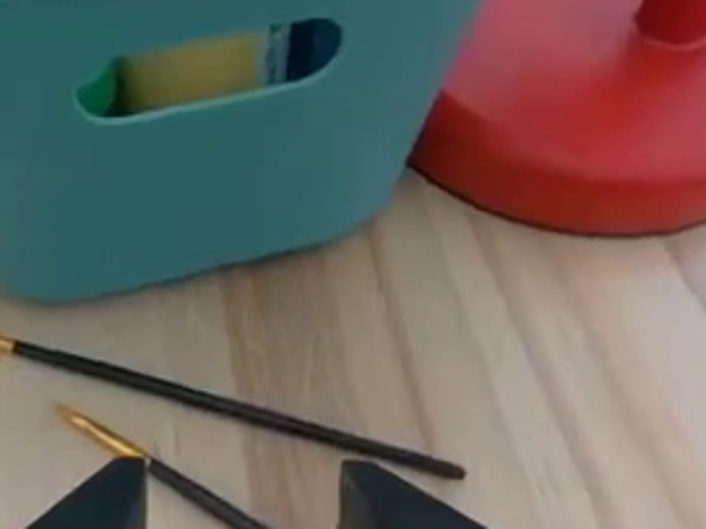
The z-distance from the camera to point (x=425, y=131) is 294 mm.
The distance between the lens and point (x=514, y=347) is 261 mm.
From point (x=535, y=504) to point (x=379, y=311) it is 71 mm.
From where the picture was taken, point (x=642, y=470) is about 240 mm away.
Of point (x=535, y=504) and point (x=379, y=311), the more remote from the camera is point (x=379, y=311).
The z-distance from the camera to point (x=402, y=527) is 84 mm.
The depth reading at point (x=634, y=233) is 293 mm.
